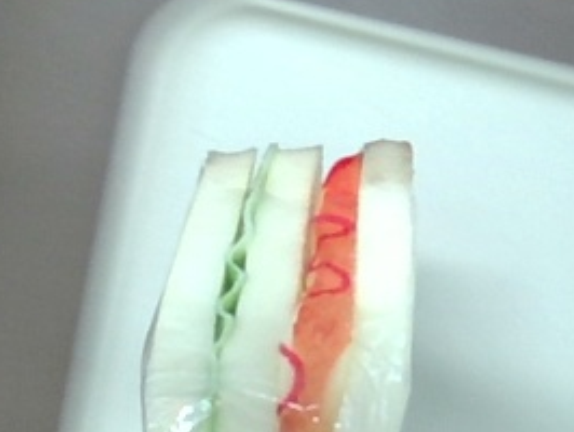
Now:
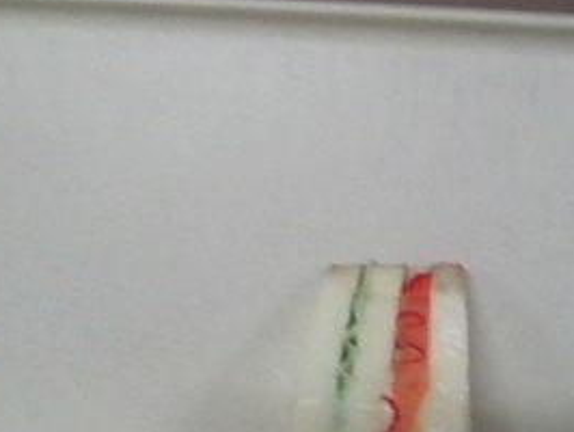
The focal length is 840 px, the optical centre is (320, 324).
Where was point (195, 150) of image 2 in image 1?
[456, 191]
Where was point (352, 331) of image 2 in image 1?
moved
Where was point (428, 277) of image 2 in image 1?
moved
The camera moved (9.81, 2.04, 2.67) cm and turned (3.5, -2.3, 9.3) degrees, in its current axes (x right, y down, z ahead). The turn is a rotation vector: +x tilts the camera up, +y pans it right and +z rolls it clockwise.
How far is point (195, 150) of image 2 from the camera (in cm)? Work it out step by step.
Match in image 1: (456, 191)
Lens distortion: small
Corrected for the turn = (456, 191) rotated by (-3.5, 2.3, -9.3) degrees = (470, 219)
Parallax in x = 470 - 195 = 275 px
Pixels from centre = 470 - 320 = 150 px
Depth = (focal length * move right - pixels from centre * move ahead) / parallax = (840 * 9.81 - 150 * 2.67) / 275 = (8240.4 - 400.5) / 275 = 7839.9 / 275 = 28.5 cm
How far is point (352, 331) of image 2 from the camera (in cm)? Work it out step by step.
Match in image 1: it moved, so can't triangulate
Estimated depth ≈ 25.9 cm
